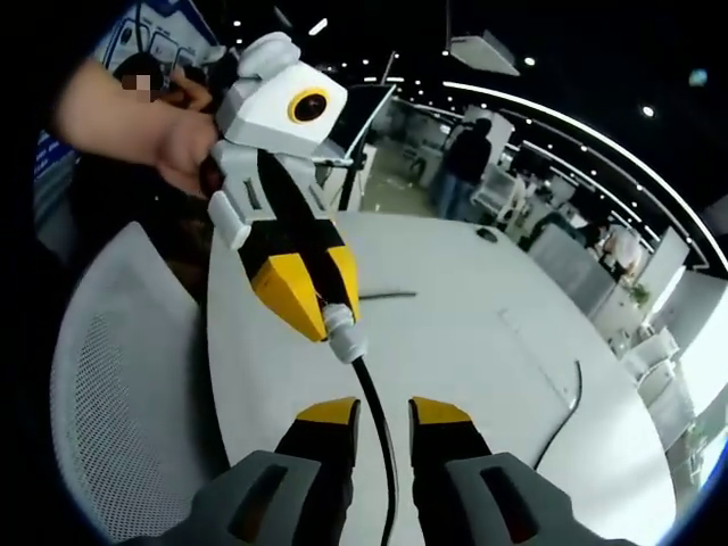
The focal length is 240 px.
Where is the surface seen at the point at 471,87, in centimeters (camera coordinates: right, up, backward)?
(187.7, 380.3, -324.9)

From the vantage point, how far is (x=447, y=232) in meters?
0.799

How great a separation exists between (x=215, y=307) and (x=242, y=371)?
4.59 inches

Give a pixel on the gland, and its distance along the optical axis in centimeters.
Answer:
[342,331], 11.9 centimeters

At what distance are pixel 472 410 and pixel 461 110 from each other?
19.561ft

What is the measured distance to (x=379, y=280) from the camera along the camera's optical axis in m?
0.476

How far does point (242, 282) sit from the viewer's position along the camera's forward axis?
0.359m

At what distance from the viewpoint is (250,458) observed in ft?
0.165

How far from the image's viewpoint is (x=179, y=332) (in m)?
0.247

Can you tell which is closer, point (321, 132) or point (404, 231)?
point (321, 132)

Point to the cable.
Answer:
(373, 391)

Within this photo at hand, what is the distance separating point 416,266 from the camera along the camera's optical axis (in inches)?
22.08

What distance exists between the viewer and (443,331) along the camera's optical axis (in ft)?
1.382

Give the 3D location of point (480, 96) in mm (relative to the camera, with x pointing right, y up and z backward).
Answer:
(2259, 3989, -3634)

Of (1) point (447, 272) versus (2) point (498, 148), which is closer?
(1) point (447, 272)

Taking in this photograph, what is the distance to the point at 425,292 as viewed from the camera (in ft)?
1.618

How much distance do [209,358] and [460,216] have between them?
3228 millimetres

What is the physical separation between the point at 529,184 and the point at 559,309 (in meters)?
3.005

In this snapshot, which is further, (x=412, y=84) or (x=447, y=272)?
(x=412, y=84)
